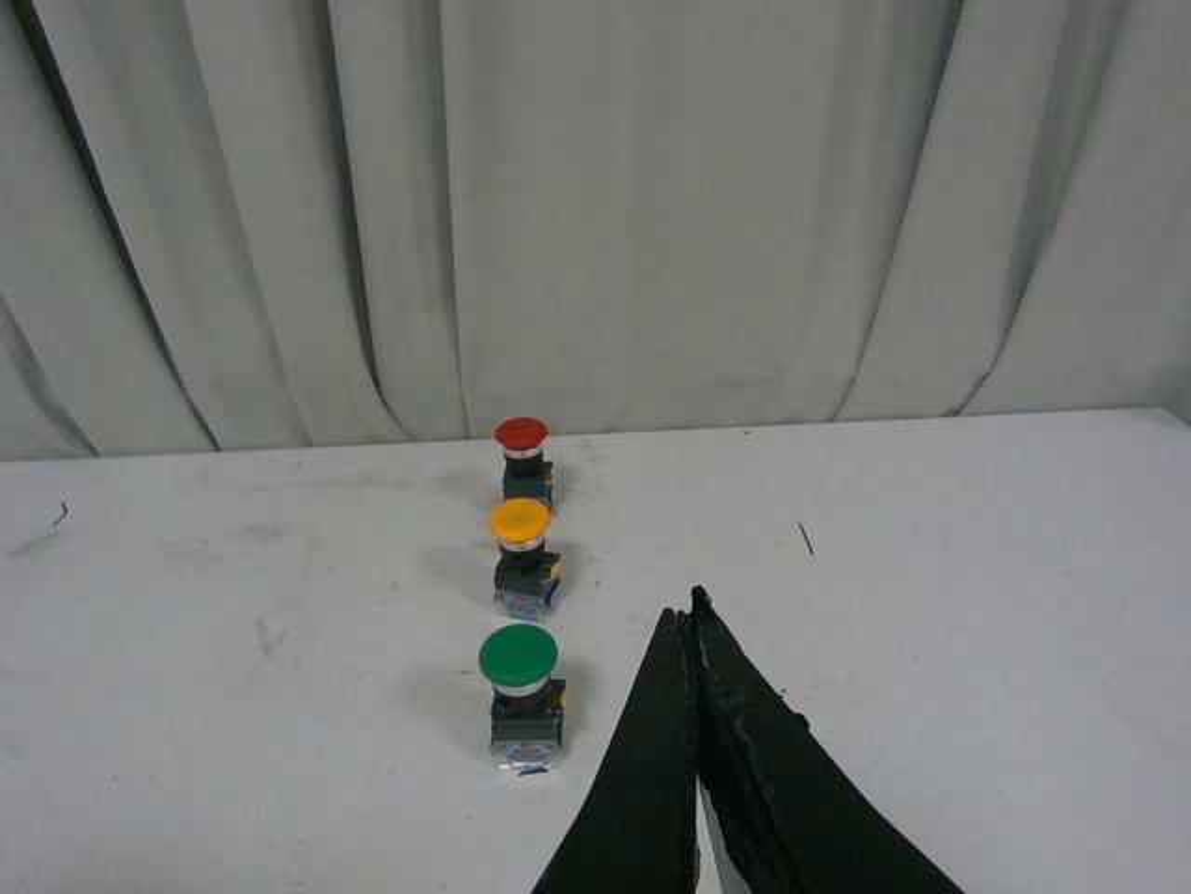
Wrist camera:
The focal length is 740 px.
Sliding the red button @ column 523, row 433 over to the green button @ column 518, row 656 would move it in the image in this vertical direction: down.
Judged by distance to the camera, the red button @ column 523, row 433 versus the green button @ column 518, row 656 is farther.
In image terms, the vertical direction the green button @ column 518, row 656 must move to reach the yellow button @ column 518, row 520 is up.
